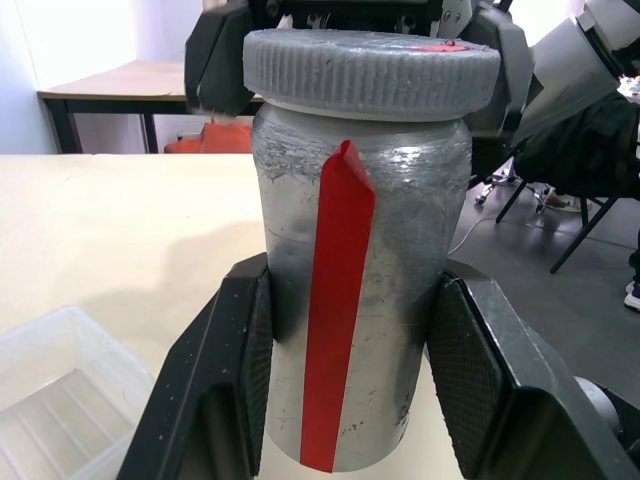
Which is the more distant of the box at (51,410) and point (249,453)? box at (51,410)
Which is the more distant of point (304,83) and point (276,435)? point (276,435)
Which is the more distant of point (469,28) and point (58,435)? point (58,435)
